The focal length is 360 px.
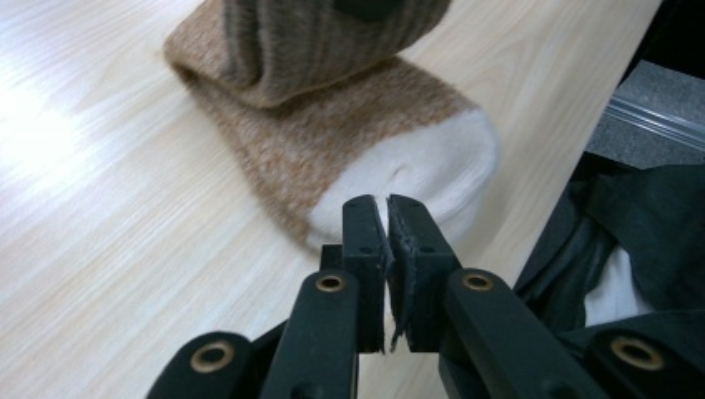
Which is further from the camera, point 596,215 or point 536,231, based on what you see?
point 596,215

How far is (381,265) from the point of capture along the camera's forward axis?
0.240 ft

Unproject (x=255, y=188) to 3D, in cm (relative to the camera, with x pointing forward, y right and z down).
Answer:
(17.4, -4.7, -0.5)

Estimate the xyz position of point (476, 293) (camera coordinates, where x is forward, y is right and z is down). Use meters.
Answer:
(0.064, 0.022, 0.017)

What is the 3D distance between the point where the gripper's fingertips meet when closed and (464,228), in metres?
0.06

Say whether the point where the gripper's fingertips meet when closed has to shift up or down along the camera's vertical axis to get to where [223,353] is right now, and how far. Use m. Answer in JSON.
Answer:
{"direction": "down", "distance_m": 0.017}

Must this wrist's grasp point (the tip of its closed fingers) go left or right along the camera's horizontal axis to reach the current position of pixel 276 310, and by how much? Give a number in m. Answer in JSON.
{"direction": "left", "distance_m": 0.040}

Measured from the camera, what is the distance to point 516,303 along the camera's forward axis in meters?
0.06

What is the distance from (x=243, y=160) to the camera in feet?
0.58

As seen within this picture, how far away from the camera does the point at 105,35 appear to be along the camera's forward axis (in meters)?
0.24

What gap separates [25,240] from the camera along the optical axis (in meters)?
0.16

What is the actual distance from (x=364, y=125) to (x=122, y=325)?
0.420ft

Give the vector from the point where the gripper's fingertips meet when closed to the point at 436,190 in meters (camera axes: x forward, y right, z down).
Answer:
(0.030, 0.024, -0.011)

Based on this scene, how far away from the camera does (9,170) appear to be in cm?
18.2

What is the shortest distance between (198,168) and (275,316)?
0.287ft

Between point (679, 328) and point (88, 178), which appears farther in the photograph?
point (679, 328)

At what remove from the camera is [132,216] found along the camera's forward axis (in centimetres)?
16.8

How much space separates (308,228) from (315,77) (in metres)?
0.06

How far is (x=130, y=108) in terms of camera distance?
20.6 centimetres

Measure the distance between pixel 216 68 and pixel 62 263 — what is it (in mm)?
109

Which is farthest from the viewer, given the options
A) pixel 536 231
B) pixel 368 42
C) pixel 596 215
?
pixel 596 215

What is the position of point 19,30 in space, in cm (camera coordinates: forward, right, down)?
(24.7, -22.9, -11.6)

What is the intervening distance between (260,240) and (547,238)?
0.22 meters

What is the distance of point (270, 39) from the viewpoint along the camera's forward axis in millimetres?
130

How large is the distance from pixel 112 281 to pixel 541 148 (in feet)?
0.70

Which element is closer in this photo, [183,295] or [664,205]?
[183,295]

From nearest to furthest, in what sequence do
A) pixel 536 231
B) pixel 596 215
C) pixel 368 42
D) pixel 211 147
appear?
pixel 368 42
pixel 536 231
pixel 211 147
pixel 596 215
